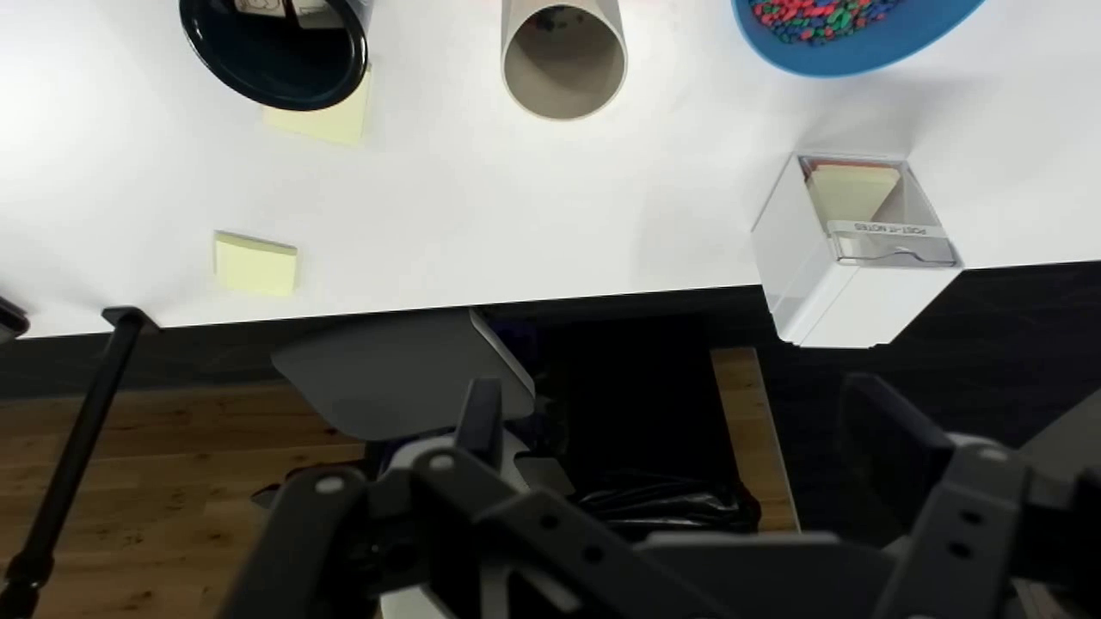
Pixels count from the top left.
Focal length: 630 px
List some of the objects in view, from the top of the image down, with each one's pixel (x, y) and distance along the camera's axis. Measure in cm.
1. blue bowl: [912, 26]; 42.3 cm
2. grey cylindrical cup: [561, 60]; 45.2 cm
3. black cup: [271, 61]; 42.0 cm
4. yellow sticky note pad: [343, 123]; 53.2 cm
5. yellow sticky note pad: [850, 193]; 57.5 cm
6. white post-it note box: [849, 250]; 50.9 cm
7. yellow sticky note pad: [242, 263]; 68.4 cm
8. grey chair: [374, 378]; 145.0 cm
9. black plastic bag: [633, 504]; 170.4 cm
10. black metal rod: [30, 569]; 60.8 cm

